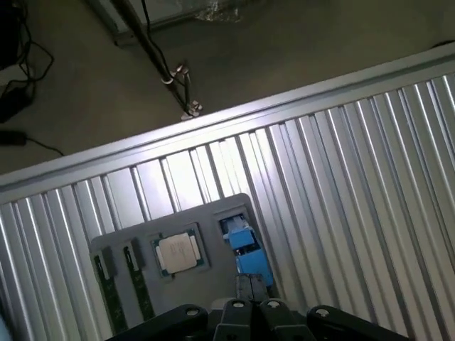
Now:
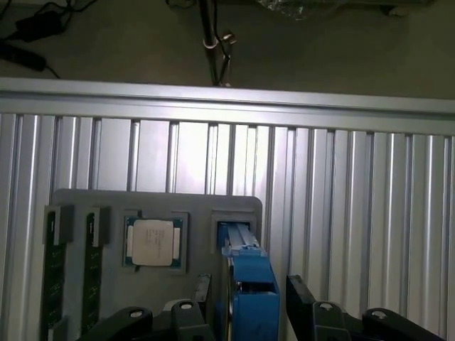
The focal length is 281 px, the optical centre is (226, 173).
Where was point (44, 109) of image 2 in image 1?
[60, 182]
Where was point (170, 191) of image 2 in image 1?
[177, 210]
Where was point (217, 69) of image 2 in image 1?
[181, 95]
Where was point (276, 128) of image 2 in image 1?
[240, 136]
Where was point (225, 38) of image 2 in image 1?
[178, 70]
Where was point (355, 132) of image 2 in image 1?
[300, 118]
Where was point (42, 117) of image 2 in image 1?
[61, 189]
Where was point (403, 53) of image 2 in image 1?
[340, 17]
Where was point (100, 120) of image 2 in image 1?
[106, 175]
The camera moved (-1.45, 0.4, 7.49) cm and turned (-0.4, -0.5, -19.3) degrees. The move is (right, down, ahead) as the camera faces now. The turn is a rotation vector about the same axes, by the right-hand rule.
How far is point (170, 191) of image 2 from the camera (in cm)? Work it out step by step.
Same point in image 1: (177, 210)
Lens distortion: small
With the camera's turn undone = (177, 210) rotated by (0.4, 0.5, 19.3) degrees = (170, 190)
Shift in y = 190 - 191 = -1 px, too small to triangulate
Estimated depth ≈ 28.1 cm
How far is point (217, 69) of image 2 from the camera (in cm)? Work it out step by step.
Same point in image 1: (181, 95)
Lens distortion: small
With the camera's turn undone = (181, 95) rotated by (0.4, 0.5, 19.3) degrees = (212, 83)
Shift in y = 83 - 69 = 14 px
Pixels from centre = 83 - 173 = -90 px
Depth = (focal length × move down - pixels from centre × move ahead) / shift = (281 × 0.4 - (-90) × 7.49) / 14 = (112.4 - (-674.1)) / 14 = 786.5 / 14 = 56.2 cm
